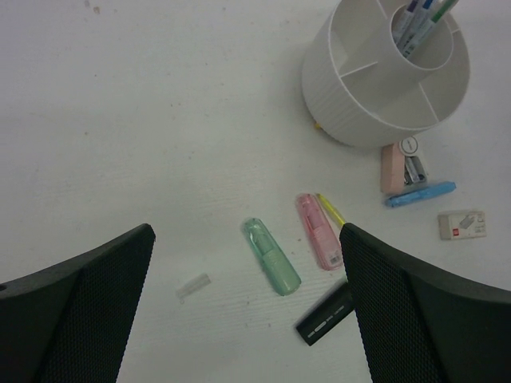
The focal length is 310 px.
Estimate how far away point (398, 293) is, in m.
0.090
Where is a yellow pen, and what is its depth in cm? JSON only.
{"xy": [332, 211], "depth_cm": 34.5}
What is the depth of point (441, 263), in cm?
37.1
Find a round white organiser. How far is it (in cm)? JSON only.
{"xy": [373, 97], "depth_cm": 31.4}
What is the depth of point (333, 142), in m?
0.361
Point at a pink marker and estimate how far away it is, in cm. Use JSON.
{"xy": [323, 239], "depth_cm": 33.0}
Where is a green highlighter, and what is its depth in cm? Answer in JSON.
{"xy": [284, 279], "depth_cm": 31.4}
